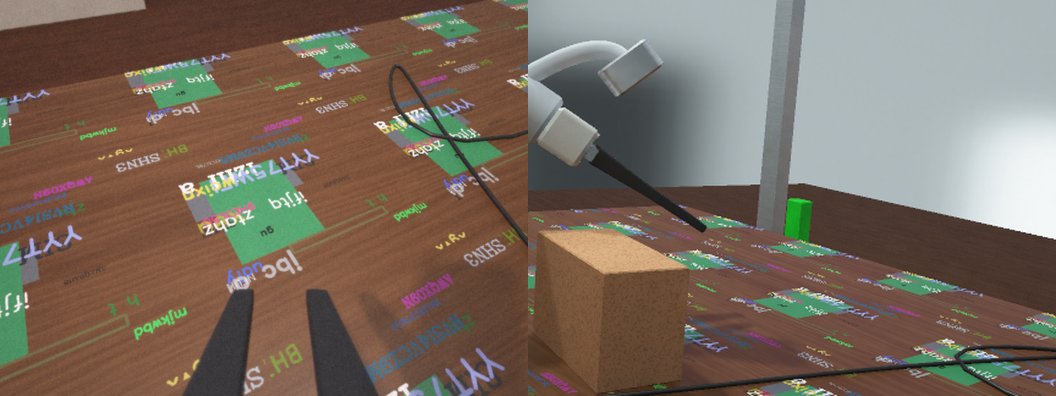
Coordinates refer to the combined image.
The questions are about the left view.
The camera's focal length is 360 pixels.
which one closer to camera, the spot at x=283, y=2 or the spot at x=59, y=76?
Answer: spot at x=59, y=76
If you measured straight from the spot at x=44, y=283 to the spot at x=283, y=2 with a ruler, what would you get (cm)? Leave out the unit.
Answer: 232.7
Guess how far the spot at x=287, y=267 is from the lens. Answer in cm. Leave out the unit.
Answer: 19.1
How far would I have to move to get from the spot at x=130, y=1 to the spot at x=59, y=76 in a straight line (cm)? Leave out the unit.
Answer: 70.0
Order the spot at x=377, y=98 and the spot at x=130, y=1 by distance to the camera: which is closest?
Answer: spot at x=377, y=98
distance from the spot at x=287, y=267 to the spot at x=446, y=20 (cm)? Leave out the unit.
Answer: 38.5
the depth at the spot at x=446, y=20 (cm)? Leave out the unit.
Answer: 41.2
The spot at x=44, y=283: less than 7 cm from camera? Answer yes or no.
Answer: No.
